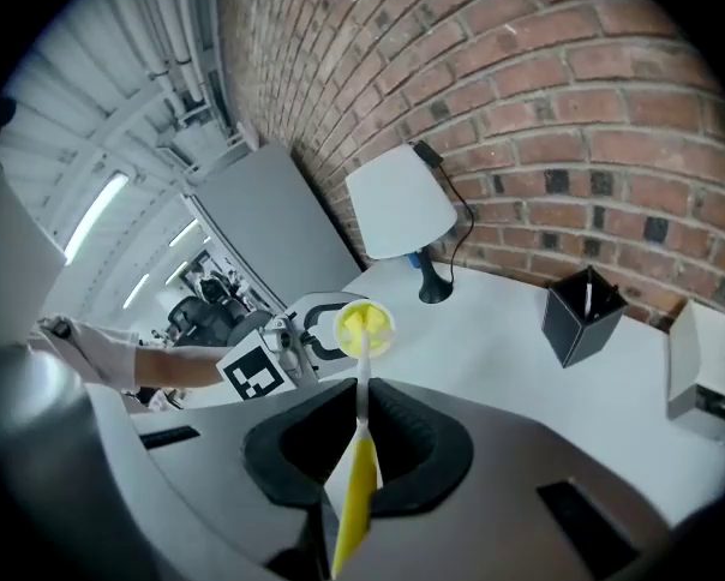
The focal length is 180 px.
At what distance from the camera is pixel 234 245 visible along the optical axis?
764mm

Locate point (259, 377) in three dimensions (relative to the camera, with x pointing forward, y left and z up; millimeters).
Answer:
(176, 114, -97)

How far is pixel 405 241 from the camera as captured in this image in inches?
12.25

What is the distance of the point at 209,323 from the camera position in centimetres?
103.1

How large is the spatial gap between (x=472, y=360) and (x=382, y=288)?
393 mm

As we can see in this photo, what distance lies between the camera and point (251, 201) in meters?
0.748

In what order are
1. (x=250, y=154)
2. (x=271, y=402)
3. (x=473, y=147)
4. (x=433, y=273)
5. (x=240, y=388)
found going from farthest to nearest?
1. (x=250, y=154)
2. (x=433, y=273)
3. (x=473, y=147)
4. (x=240, y=388)
5. (x=271, y=402)

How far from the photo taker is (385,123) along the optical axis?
35.8 cm

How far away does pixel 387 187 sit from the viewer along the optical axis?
0.281 metres

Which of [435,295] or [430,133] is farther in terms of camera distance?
[435,295]

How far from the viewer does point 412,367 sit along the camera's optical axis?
35.8cm

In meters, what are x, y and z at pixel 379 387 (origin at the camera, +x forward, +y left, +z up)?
(0.092, -0.009, -0.053)

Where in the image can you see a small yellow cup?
(364, 329)

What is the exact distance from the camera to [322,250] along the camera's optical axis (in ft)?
3.238

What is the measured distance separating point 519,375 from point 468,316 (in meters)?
0.168

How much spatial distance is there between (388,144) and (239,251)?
0.794 meters

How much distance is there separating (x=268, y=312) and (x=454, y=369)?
1186mm

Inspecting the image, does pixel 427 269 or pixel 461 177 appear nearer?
pixel 461 177

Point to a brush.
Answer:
[358, 490]
